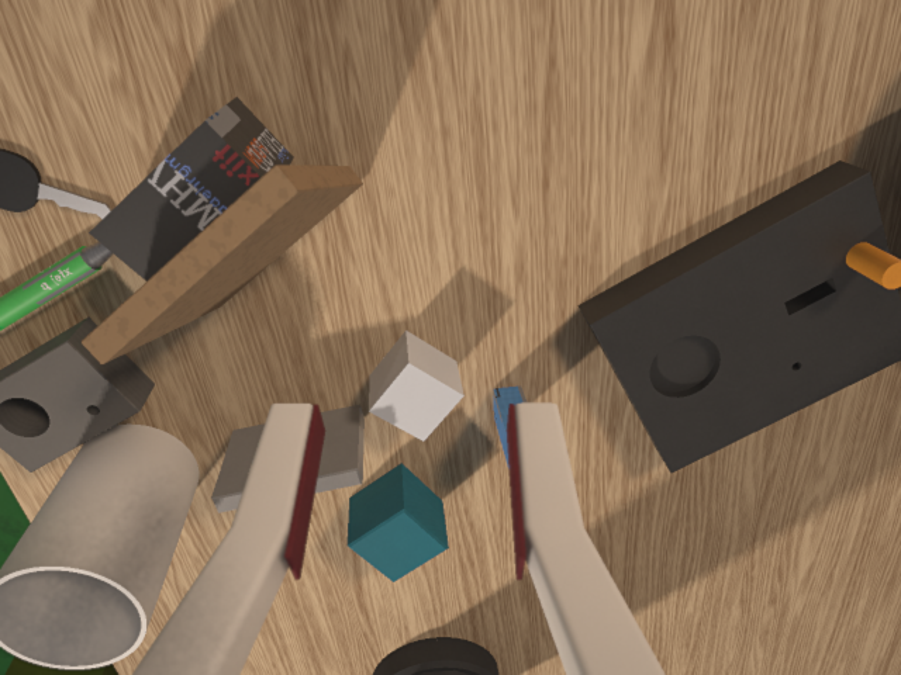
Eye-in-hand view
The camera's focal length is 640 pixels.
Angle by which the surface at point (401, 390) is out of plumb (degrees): 90
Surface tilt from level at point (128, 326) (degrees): 16
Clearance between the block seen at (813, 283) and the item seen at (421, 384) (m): 0.067
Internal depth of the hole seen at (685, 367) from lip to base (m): 0.005
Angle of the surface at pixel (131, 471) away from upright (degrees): 1
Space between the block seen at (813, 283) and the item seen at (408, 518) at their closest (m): 0.120
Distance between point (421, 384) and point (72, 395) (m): 0.157
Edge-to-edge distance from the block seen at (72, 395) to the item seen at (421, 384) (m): 0.105
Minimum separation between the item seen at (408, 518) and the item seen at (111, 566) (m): 0.081
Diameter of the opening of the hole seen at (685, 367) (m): 0.036
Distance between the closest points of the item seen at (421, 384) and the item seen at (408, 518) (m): 0.039
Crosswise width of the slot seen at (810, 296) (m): 0.008
